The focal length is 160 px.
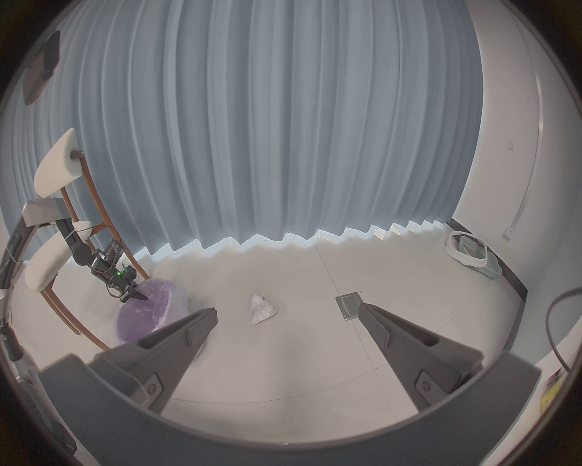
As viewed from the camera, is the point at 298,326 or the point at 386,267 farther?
the point at 386,267

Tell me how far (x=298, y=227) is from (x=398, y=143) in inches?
30.19

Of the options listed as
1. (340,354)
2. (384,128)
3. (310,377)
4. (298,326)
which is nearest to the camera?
(310,377)

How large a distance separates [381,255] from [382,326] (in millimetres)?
956

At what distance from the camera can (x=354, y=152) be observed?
70.4cm

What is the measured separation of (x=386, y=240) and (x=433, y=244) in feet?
1.487

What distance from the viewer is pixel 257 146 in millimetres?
659

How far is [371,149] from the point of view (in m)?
0.719

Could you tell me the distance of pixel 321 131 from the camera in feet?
2.011

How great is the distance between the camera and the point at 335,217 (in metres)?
0.932

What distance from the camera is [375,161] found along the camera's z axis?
2.496ft

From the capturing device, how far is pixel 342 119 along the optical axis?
24.61 inches

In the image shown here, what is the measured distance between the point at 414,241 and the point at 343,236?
22.51 inches

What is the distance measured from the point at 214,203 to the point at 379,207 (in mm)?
995

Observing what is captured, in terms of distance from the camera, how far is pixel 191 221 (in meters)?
0.798

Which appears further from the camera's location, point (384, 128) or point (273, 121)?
point (384, 128)

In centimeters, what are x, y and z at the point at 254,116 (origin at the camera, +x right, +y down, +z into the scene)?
(-15.9, -51.9, 58.0)

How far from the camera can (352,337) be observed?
50.3cm

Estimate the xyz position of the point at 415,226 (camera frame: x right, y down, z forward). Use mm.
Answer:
(1115, -73, 1168)

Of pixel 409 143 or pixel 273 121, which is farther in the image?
pixel 409 143

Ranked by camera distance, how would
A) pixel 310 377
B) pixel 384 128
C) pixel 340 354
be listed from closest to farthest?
pixel 310 377, pixel 340 354, pixel 384 128

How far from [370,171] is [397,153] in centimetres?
20.4

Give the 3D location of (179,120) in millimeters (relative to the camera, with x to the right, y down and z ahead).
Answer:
(-448, -459, 463)
